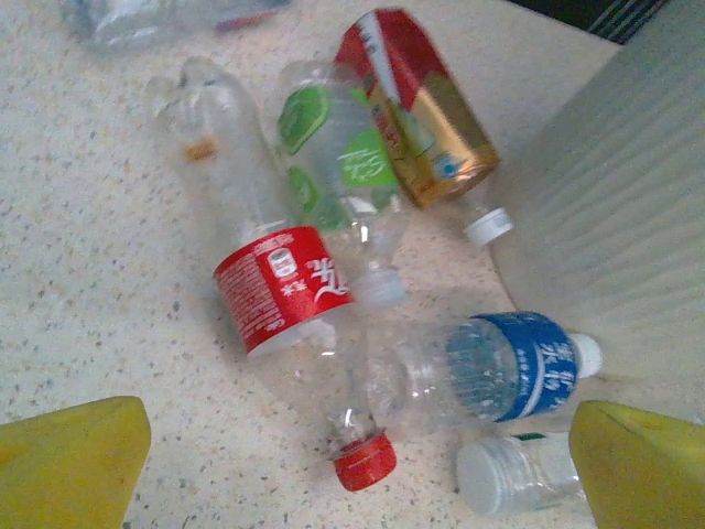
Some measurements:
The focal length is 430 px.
Not the pixel distance, the real one: how far is the surface at (545, 281) from the blue-label bottle at (501, 369)? Use cm. A rough figure will do.

9 cm.

Quick one: the red-label bottle at (282, 293) nearer the lens than the worktop at (88, 254)?

Yes.

How far away from the viewer does the bin at (622, 220) sit? Use cm. A rough figure will do.

24 cm.

Is the distance from the camera to the surface at (147, 356) smaller than the distance from the camera to the surface at (486, 197)?

Yes.

Please compute the straight-line distance between the surface at (147, 356) and the red-label bottle at (282, 293). Use cm. A rough figure will do.

8 cm.

